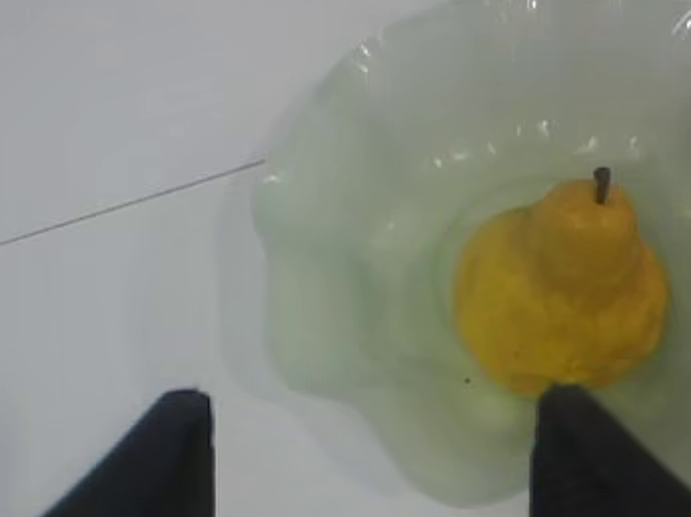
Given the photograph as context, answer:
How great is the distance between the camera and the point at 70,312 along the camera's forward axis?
442 millimetres

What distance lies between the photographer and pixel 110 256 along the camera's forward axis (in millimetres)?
453

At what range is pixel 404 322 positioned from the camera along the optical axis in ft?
1.313

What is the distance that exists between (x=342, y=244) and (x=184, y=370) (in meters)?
0.085

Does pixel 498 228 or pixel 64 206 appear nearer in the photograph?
pixel 498 228

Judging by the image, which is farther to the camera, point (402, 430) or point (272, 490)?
point (272, 490)

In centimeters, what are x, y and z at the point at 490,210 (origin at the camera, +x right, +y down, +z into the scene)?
(6.2, -2.1, 42.0)

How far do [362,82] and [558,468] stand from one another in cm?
31.8

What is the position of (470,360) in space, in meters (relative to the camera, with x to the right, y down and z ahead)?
(0.049, 0.040, 0.386)

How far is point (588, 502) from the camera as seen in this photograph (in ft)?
0.315

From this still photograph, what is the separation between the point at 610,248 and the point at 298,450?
148mm

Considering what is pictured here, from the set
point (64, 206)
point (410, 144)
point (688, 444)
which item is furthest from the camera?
point (64, 206)

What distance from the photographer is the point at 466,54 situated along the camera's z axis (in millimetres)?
416

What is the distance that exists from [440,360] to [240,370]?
8.3 cm

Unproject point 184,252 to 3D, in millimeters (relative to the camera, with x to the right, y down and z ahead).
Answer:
(-73, -3, 446)

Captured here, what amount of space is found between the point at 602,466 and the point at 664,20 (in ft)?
1.099

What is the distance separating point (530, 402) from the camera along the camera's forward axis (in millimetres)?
371

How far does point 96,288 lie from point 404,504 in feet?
0.566

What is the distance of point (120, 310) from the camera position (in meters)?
0.437

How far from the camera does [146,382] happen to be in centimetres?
41.6

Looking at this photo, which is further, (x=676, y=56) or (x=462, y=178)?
(x=462, y=178)

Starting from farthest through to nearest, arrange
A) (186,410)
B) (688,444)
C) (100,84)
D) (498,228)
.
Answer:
(100,84) > (498,228) > (688,444) > (186,410)

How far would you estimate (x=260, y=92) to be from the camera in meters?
0.486
